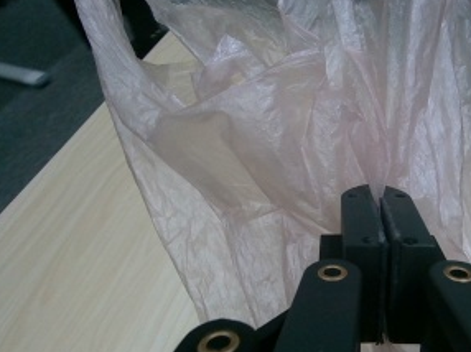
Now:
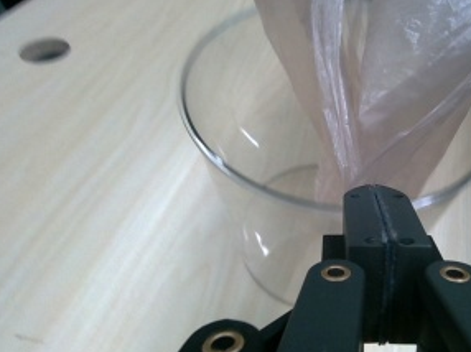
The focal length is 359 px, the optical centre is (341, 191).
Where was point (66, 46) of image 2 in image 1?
hidden
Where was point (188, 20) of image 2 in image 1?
hidden
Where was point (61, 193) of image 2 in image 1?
[174, 271]
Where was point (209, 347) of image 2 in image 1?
on the gripper
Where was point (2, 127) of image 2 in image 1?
[122, 207]
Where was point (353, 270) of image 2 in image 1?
on the gripper
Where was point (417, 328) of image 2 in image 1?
on the gripper
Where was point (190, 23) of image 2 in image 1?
hidden
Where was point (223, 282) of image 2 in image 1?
out of view
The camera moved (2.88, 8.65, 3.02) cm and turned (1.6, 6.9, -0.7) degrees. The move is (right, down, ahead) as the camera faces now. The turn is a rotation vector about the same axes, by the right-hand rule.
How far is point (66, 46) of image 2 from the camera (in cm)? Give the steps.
Match in image 1: hidden, so can't triangulate
Estimated depth ≈ 42.0 cm
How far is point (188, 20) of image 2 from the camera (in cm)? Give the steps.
Match in image 1: hidden, so can't triangulate
Estimated depth ≈ 47.9 cm
